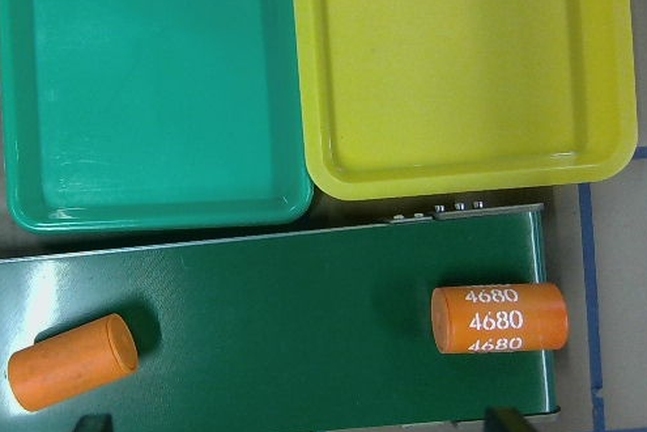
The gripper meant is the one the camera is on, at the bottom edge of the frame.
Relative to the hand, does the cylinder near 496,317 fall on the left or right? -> right
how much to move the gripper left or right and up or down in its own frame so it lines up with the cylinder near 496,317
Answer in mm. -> right: 162, down: 46
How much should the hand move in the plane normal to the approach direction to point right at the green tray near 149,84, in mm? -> left: 99, up: 128
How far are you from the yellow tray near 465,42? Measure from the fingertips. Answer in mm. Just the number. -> 437
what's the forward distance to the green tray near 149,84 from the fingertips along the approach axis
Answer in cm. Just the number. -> 37.3
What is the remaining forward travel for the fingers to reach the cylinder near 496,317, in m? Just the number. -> 0.266
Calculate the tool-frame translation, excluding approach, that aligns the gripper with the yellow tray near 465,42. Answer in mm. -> right: 170, up: 163
